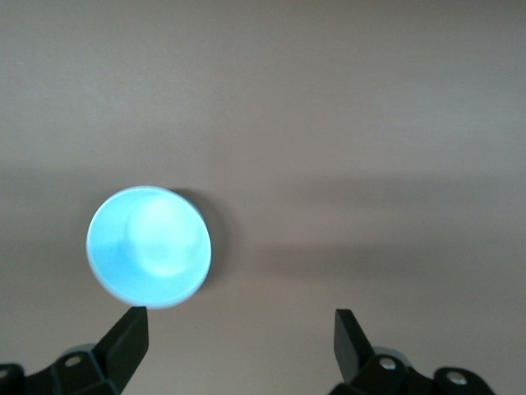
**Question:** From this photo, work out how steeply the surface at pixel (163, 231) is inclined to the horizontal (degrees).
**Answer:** 2°

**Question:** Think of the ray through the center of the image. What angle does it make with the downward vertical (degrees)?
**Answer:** 10°

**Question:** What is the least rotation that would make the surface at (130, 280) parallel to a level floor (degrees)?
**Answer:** 70°

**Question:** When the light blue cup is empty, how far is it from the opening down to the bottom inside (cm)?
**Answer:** 4.0 centimetres

